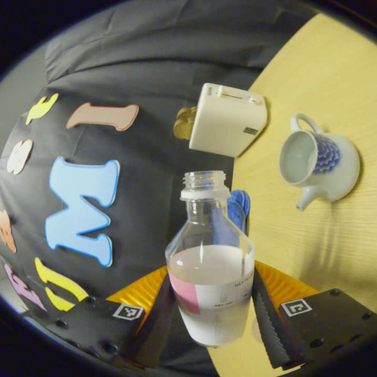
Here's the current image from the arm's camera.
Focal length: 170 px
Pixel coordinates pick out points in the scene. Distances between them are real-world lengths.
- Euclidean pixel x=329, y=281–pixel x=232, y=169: 18.1 inches.
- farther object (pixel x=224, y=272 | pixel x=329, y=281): Pixel x=329, y=281.
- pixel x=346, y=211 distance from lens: 4.6 inches.
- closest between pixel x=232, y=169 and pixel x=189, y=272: Pixel x=189, y=272.
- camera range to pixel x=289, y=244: 8.1 inches.
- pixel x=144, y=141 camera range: 19.6 inches.
